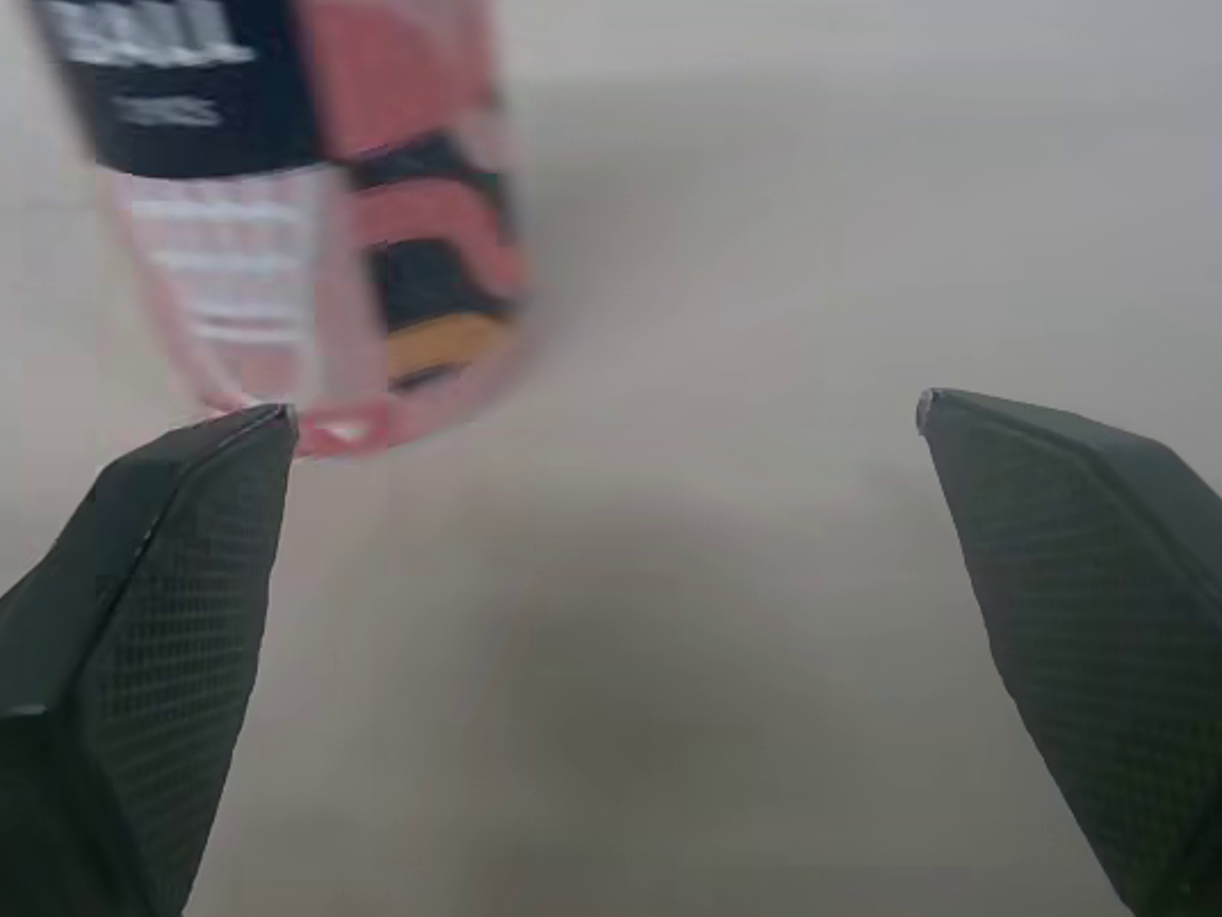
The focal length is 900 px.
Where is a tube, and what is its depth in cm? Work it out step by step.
Position in the image: (318, 144)
Edge pixels: (92, 158), (499, 108)
Size in pixels = √((499 - 92)² + (158 - 108)²) = 410 px
True size ≈ 6.4 cm
Depth = focal length × true size / size in pixels = 900 × 6.4 / 410 = 14.0 cm
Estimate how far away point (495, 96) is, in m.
0.15
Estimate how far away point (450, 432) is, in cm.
16.1
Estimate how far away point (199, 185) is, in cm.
13.0
